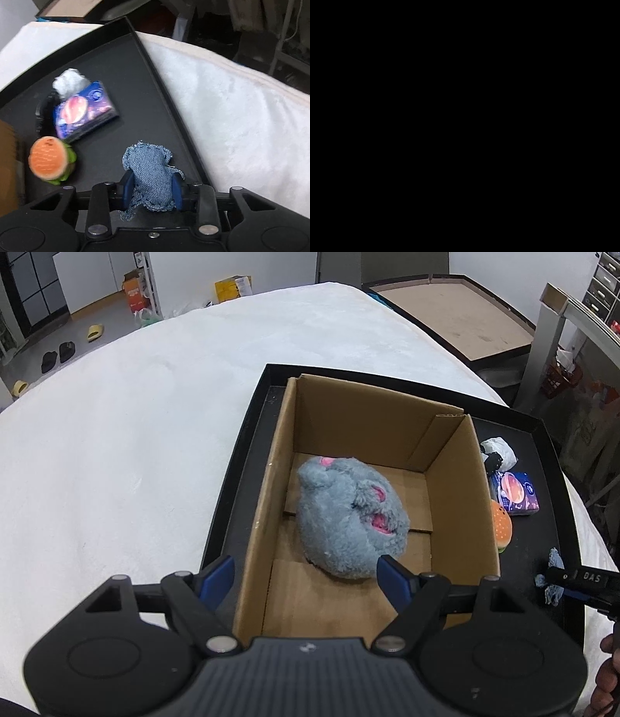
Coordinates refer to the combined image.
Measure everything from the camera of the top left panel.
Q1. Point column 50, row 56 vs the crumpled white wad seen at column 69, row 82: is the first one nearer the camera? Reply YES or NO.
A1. NO

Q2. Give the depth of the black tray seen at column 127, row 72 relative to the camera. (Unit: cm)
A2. 22.9

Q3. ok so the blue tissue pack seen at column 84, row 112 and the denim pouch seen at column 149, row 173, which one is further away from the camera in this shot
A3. blue tissue pack

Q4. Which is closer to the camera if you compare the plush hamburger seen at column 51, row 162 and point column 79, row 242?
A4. point column 79, row 242

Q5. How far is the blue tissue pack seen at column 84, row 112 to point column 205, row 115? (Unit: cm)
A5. 12.4

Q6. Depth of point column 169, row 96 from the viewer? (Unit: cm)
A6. 17.0

